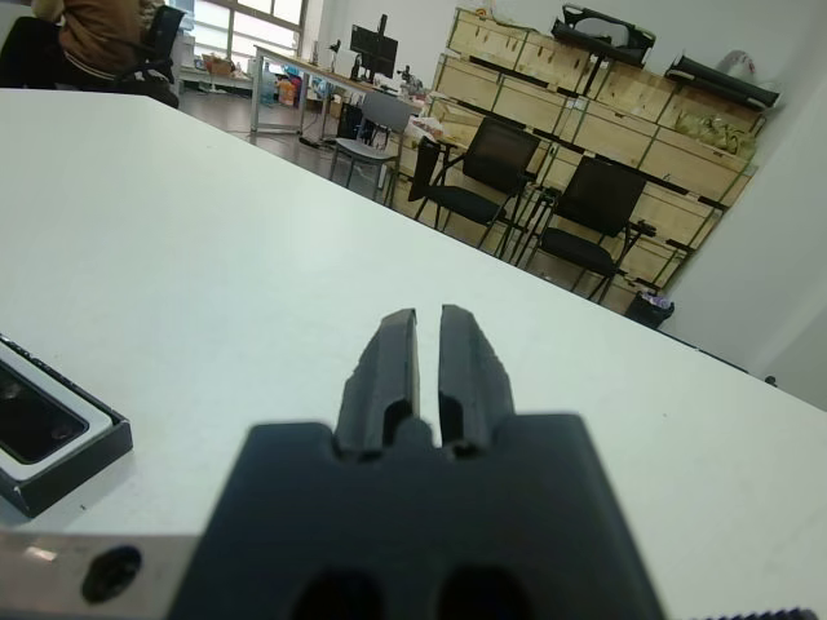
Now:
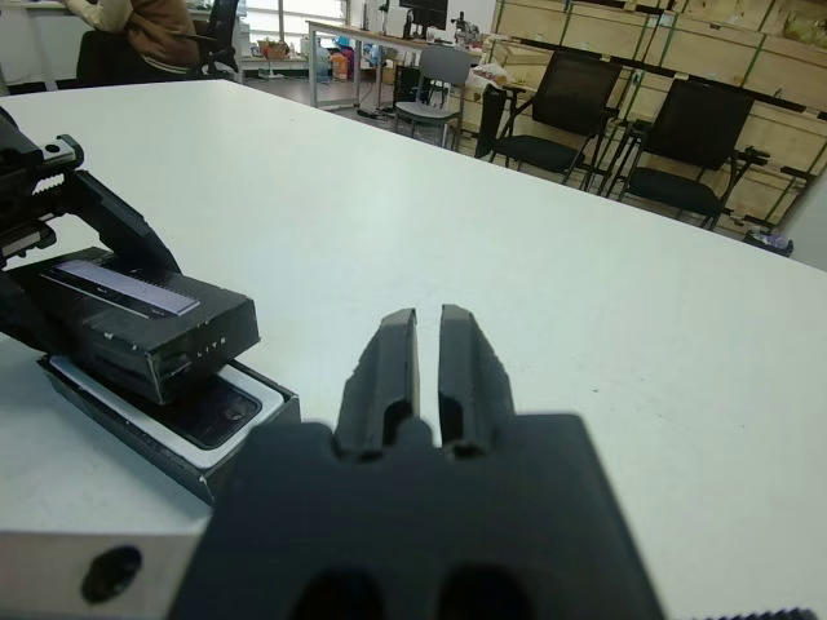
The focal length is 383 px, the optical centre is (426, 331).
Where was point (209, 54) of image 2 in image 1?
[146, 62]
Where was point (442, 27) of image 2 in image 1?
[389, 76]
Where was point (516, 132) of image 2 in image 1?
[447, 182]
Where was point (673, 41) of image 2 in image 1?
[585, 123]
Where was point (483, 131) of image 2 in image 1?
[417, 177]
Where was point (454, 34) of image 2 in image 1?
[399, 83]
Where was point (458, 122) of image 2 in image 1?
[395, 164]
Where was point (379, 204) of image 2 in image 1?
[278, 241]
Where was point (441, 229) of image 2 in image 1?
[333, 270]
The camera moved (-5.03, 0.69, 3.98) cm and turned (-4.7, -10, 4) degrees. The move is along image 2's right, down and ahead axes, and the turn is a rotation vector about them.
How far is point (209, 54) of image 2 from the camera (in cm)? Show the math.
Match in image 1: (146, 62)
Lens distortion: small
Corrected for the turn = (146, 62) rotated by (4.7, 10, -4) degrees = (208, 63)
Disparity in y = 63 - 54 = 9 px, too small to triangulate
Depth ≈ 182.4 cm
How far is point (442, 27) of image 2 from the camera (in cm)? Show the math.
Match in image 1: (389, 76)
Lens distortion: small
Corrected for the turn = (389, 76) rotated by (4.7, 10, -4) degrees = (436, 31)
Disparity in x = 436 - 442 = -6 px, too small to triangulate
Depth ≈ 292.4 cm
